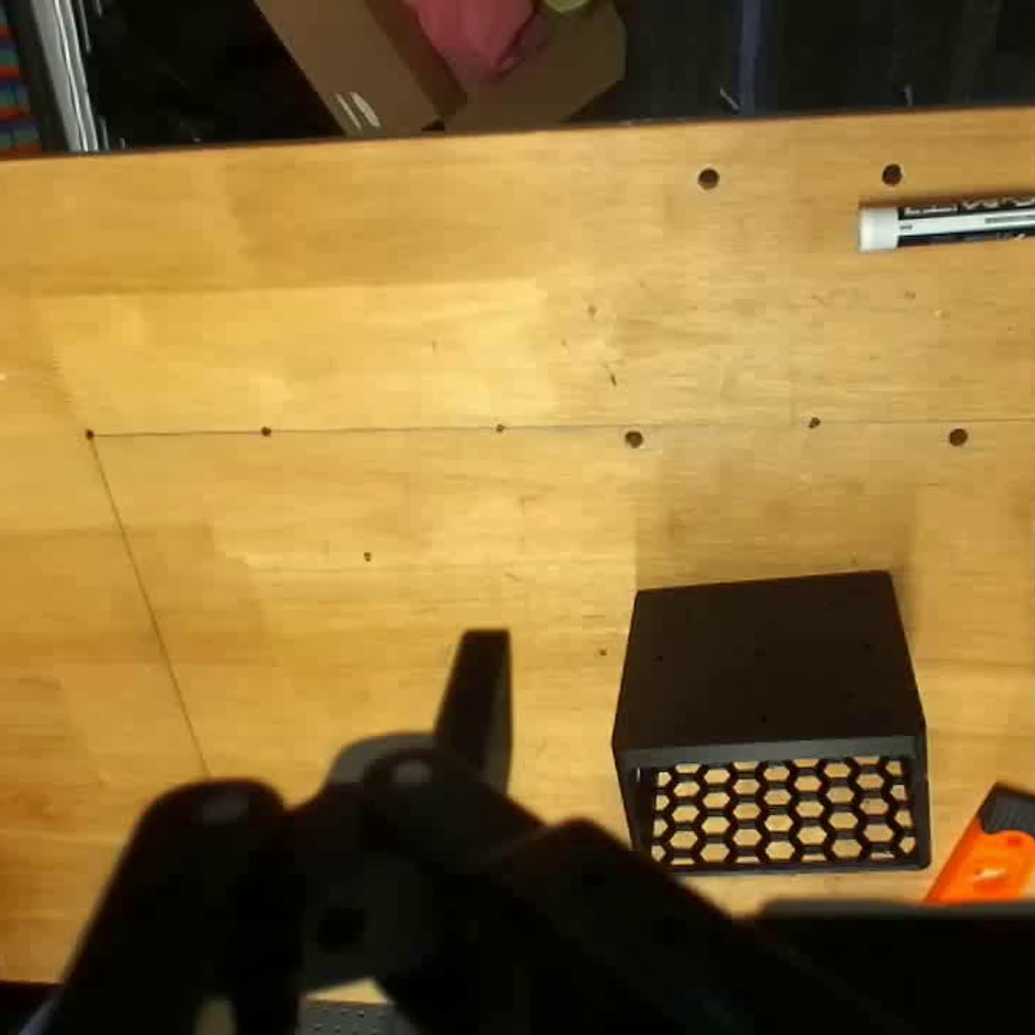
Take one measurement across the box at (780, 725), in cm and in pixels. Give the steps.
Real size ~ 13.4 cm
Edges: (613, 733), (924, 720)
Size in the image = sqrt((924 - 613)**2 + (733 - 720)**2) = 311 px
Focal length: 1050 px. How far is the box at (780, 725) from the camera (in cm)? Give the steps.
Depth = focal length * real size / size in the image = 1050 * 13.4 / 311 = 45.2 cm
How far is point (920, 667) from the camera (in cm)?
58.6
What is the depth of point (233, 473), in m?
0.582
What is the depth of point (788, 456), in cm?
53.2
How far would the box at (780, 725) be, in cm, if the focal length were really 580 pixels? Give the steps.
Depth = focal length * real size / size in the image = 580 * 13.4 / 311 = 25.0 cm
